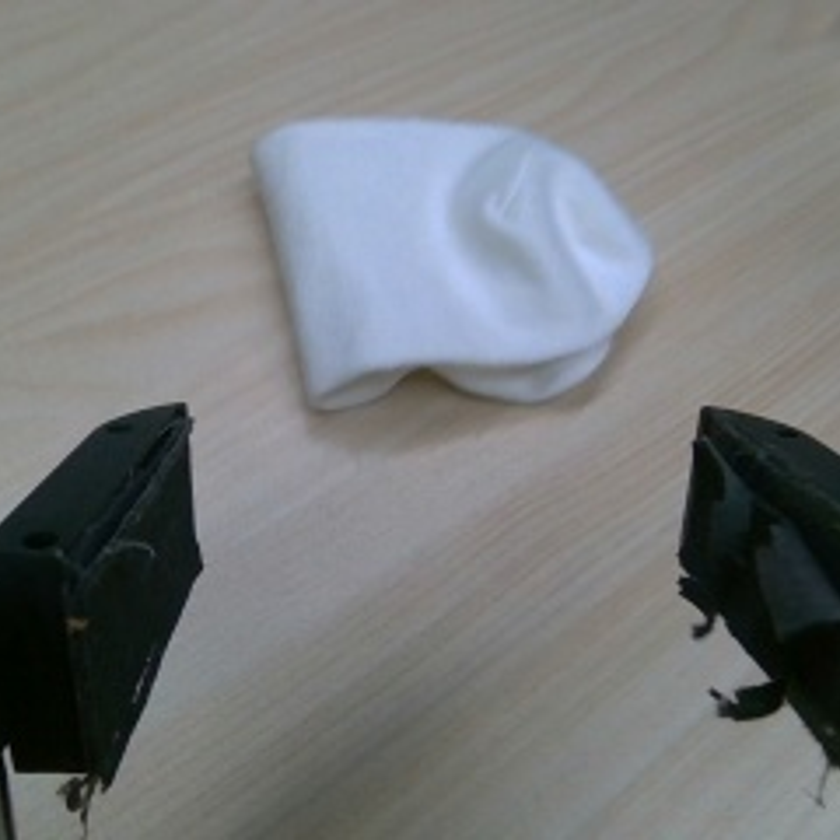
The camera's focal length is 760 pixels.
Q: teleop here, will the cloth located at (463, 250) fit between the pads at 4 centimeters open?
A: No.
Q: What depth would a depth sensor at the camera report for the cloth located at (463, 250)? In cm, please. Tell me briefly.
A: The distance between the lens and the cloth located at (463, 250) is 18 centimeters.
